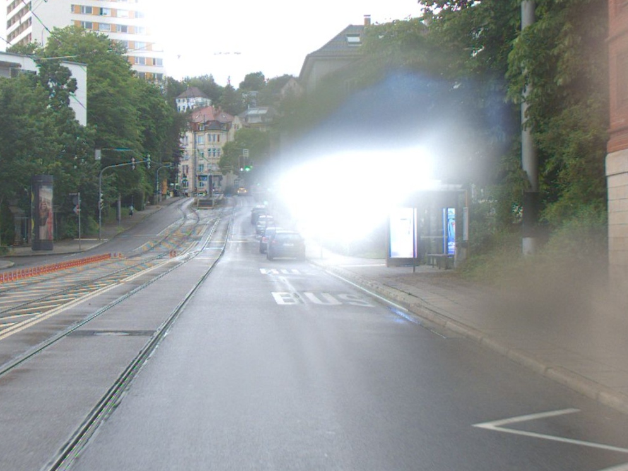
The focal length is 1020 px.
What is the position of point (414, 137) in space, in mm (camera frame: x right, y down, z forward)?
(2902, -2700, 29824)

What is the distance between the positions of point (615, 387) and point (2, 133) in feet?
170

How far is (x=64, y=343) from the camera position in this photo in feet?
45.2

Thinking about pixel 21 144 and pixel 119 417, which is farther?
pixel 21 144

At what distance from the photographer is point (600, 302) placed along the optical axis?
62.2ft

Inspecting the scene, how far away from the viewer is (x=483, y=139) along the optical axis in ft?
88.2

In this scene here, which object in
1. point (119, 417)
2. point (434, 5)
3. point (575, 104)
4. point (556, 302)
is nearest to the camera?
point (119, 417)

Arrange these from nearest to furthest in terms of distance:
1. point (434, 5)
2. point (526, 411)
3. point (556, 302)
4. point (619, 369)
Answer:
point (526, 411)
point (619, 369)
point (556, 302)
point (434, 5)

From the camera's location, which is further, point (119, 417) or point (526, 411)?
point (526, 411)

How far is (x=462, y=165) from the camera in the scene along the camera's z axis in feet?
91.2

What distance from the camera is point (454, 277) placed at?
2864 centimetres

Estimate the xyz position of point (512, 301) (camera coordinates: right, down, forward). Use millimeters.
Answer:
(3834, 1213, 20061)

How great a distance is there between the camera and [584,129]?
22292mm

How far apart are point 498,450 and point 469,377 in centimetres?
375

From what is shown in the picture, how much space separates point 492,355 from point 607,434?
5.06m

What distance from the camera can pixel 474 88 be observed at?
2804cm

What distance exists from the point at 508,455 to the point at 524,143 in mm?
19675

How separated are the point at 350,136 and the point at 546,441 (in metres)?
70.8

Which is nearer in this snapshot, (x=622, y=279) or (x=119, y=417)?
(x=119, y=417)

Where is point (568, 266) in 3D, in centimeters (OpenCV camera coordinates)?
(484, 55, 1984)

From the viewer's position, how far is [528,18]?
26.1m

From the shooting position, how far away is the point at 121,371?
11000mm

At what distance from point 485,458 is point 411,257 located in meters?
29.4
